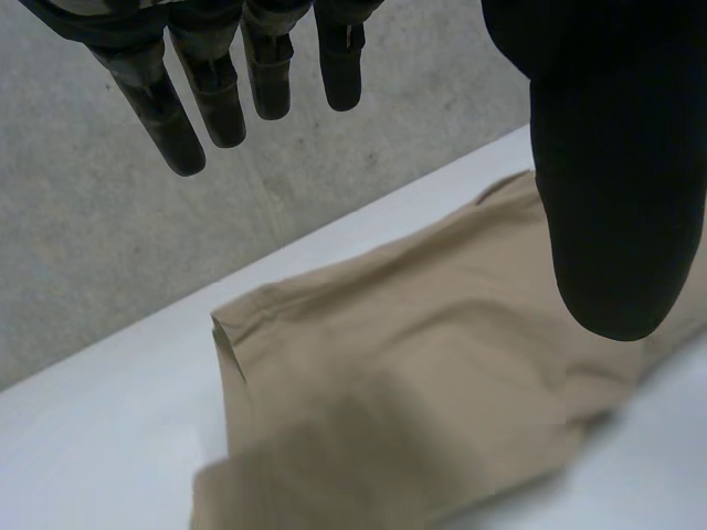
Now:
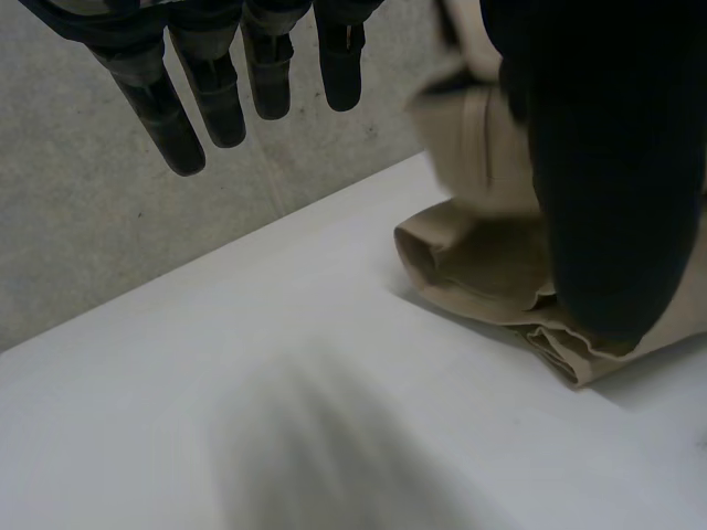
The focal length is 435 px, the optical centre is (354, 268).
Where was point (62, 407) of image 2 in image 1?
[56, 466]
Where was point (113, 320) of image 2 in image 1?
[109, 362]
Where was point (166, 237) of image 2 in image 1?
[163, 272]
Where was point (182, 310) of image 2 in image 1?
[182, 353]
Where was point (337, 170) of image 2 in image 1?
[337, 199]
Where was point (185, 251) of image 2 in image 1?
[183, 285]
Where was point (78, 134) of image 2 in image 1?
[74, 169]
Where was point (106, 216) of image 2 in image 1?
[102, 252]
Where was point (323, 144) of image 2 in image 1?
[322, 173]
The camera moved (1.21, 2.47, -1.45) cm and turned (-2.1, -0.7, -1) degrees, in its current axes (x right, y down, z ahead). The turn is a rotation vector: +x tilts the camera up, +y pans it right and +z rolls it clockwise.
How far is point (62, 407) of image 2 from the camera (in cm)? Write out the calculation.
In image 1: (56, 466)
Lens distortion: small
Corrected for the turn = (56, 466) rotated by (2.1, 0.7, 1) degrees = (65, 441)
Parallax in y = 441 - 407 = 34 px
Pixels from centre = 441 - 268 = 173 px
Depth = (focal length * move down - pixels from centre * move ahead) / parallax = (435 * 2.47 - 173 * (-1.45)) / 34 = (1074.45 - (-250.85)) / 34 = 1325.3 / 34 = 39.0 cm
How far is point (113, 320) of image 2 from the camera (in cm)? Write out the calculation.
In image 1: (109, 362)
Lens distortion: small
Corrected for the turn = (109, 362) rotated by (2.1, 0.7, 1) degrees = (116, 341)
Parallax in y = 341 - 320 = 21 px
Pixels from centre = 341 - 268 = 73 px
Depth = (focal length * move down - pixels from centre * move ahead) / parallax = (435 * 2.47 - 73 * (-1.45)) / 21 = (1074.45 - (-105.85)) / 21 = 1180.3 / 21 = 56.2 cm
